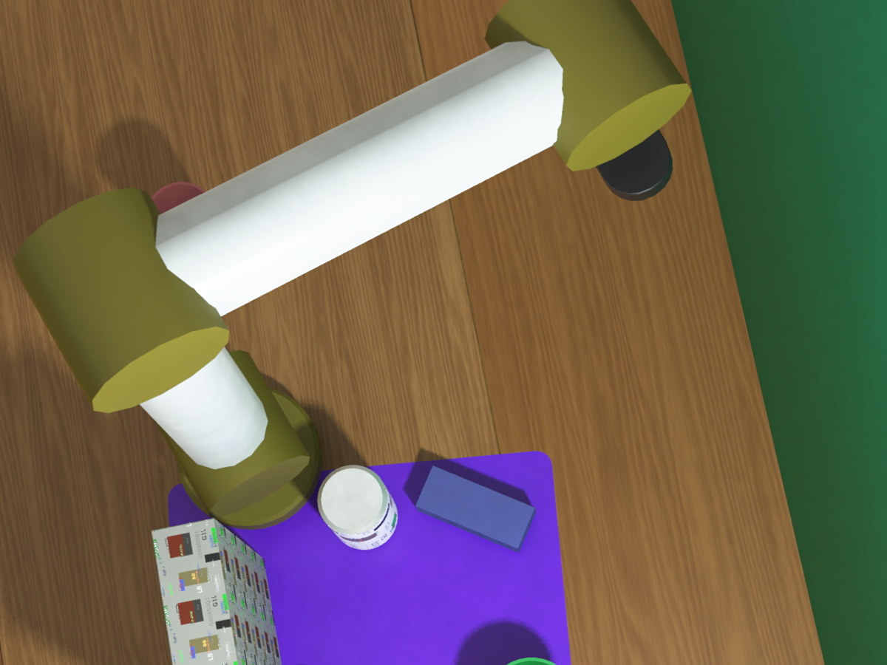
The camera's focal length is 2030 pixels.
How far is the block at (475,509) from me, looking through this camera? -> 2.0 m
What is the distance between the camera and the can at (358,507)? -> 1.9 m
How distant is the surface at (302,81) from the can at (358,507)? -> 0.5 m
